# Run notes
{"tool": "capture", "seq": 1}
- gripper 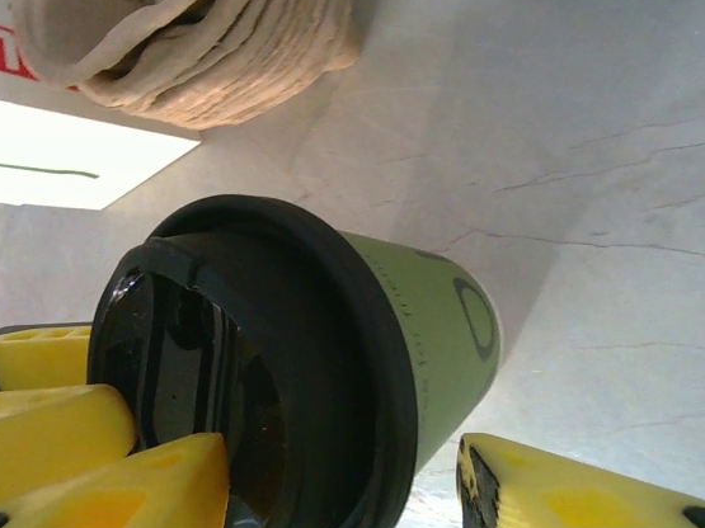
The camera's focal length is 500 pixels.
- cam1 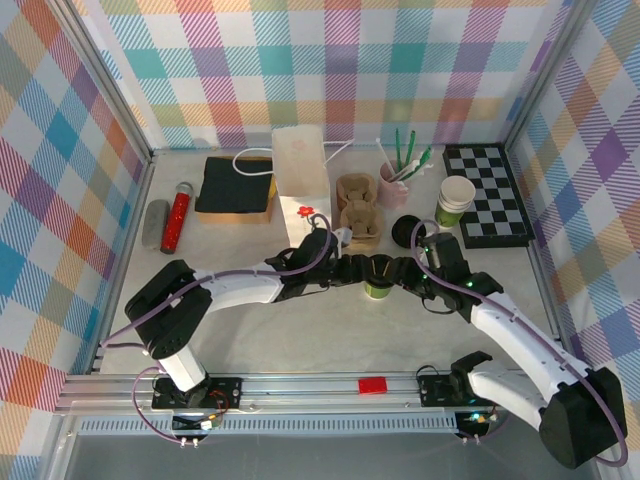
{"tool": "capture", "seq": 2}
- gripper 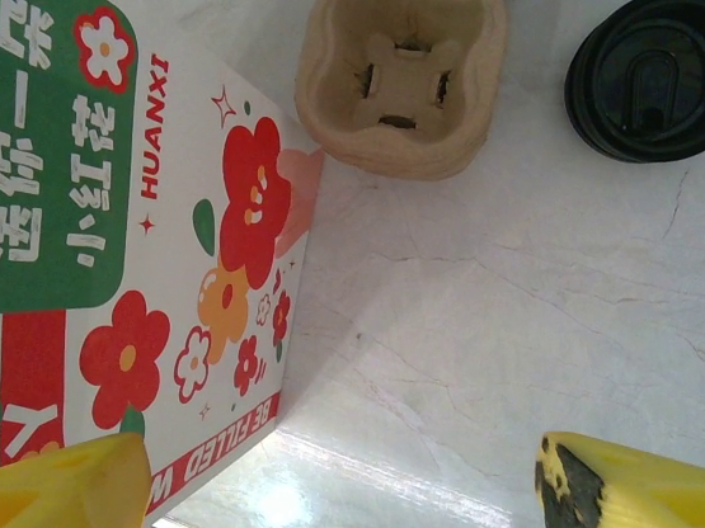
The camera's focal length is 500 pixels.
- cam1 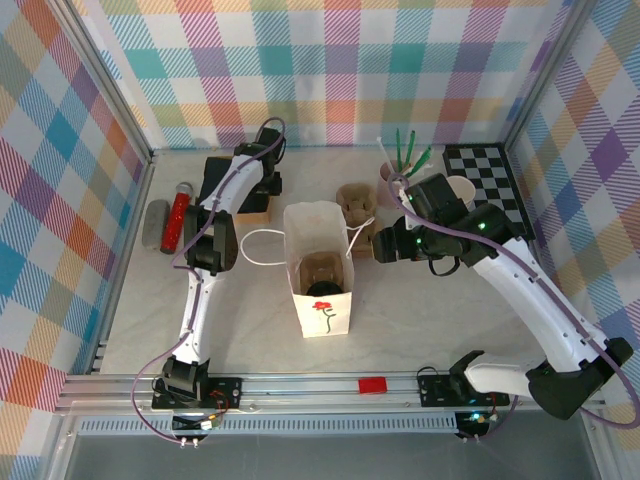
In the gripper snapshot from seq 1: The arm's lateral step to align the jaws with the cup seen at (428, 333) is 0.8 inches to the right.
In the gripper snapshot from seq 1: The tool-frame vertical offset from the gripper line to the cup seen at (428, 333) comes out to 0.5 inches up.
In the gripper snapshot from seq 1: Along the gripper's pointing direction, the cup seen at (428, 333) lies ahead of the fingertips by 0.9 inches.
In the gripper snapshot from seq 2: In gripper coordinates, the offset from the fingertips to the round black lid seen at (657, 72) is 7.2 inches to the right, 1.9 inches up and 9.3 inches forward.
